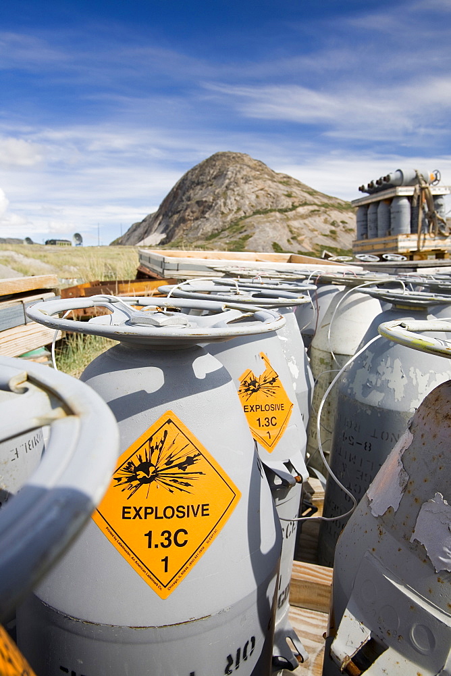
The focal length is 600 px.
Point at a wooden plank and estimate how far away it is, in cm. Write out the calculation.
Position in the image: (219, 255)
Opposite edges: (138, 251), (288, 258)
Apparent span = √((288 − 138)² + (258 − 251)²) = 150 px
Real span ≈ 72.0 cm
Depth = focal length × real span / apparent span = 600 × 72.0 / 150 = 288.0 cm
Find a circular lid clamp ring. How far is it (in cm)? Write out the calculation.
Position in the image: (158, 320)
Opposite edges: (27, 314), (284, 322)
Apparent span = √((284 − 27)² + (322 − 314)²) = 257 px
Real span ≈ 24.2 cm
Depth = focal length × real span / apparent span = 600 × 24.2 / 257 = 56.5 cm
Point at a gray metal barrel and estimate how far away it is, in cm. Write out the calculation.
Position in the image: (273, 451)
Opposite edges: (262, 291), (297, 664)
Apparent span = √((297 − 262)² + (664 − 291)²) = 375 px
Real span ≈ 49.0 cm
Depth = focal length × real span / apparent span = 600 × 49.0 / 375 = 78.4 cm
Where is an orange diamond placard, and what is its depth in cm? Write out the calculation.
Position in the image: (165, 503)
Opposite edges: (154, 591), (179, 419)
Apparent span = √((179 − 154)² + (591 − 419)²) = 174 px
Real span ≈ 15.1 cm
Depth = focal length × real span / apparent span = 600 × 15.1 / 174 = 52.1 cm
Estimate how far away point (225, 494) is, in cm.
54.8
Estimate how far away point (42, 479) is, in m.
0.32
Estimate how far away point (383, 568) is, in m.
0.52
